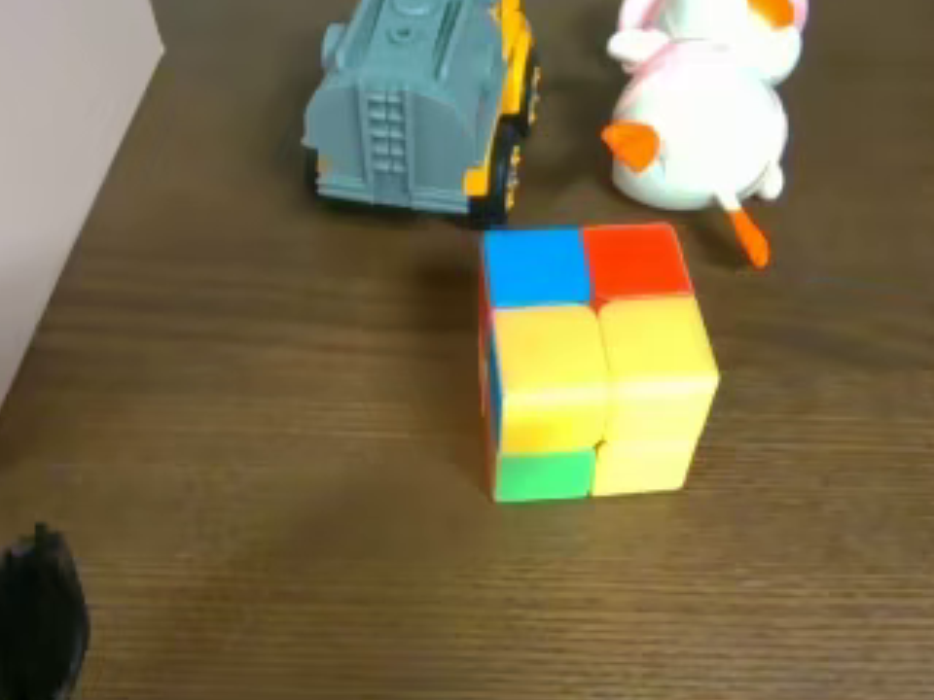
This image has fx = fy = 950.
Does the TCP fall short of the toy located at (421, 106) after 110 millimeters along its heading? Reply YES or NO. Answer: YES.
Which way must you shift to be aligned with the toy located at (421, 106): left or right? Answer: Left.
